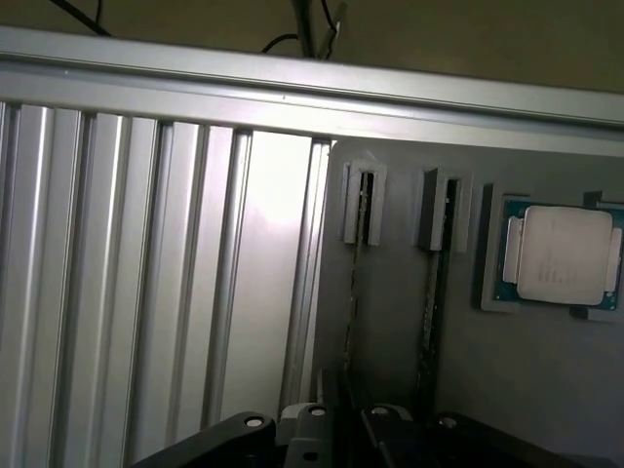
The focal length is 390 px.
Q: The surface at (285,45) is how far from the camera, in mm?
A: 976mm from the camera.
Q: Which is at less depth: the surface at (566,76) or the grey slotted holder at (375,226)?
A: The nearer one is the grey slotted holder at (375,226).
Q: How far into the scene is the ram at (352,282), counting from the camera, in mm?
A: Looks like 180mm.
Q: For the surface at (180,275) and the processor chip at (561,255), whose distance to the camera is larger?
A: The surface at (180,275) is the farther one.
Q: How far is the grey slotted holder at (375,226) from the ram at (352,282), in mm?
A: Approximately 33mm.
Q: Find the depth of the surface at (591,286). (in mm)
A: The camera is 165mm from the surface at (591,286).
